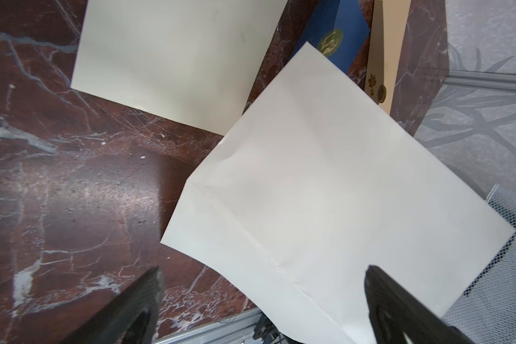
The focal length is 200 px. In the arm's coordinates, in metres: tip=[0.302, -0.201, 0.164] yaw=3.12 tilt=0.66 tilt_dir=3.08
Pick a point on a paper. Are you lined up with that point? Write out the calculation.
Paper: pixel (173, 47)
Where the gripper would land if lowered straight down: (201, 196)
Offset right in the image ~ 0.021 m, after correcting for the viewing angle (in raw pixels, the point is left of the landing spot)
Offset up in the image ~ 0.088 m
Image right, in the arm's axes = (cos(yaw), sin(yaw)) = (cos(3.12), sin(3.12)) = (-1.000, 0.022)
Image up, in the arm's axes = (-sin(yaw), cos(yaw)) = (-0.022, -1.000)
Move = offset right * image right + offset up * image up = 0.021 * (-1.000, 0.022) + 0.088 * (-0.022, -1.000) = (-0.023, -0.088) m
New position = tip + move = (0.302, -0.201) + (-0.023, -0.088) = (0.279, -0.289) m
Length of the move = sqrt((-0.023)**2 + (-0.088)**2) = 0.091 m
Lined up (within 0.02 m)? 0.091 >= 0.02, so no
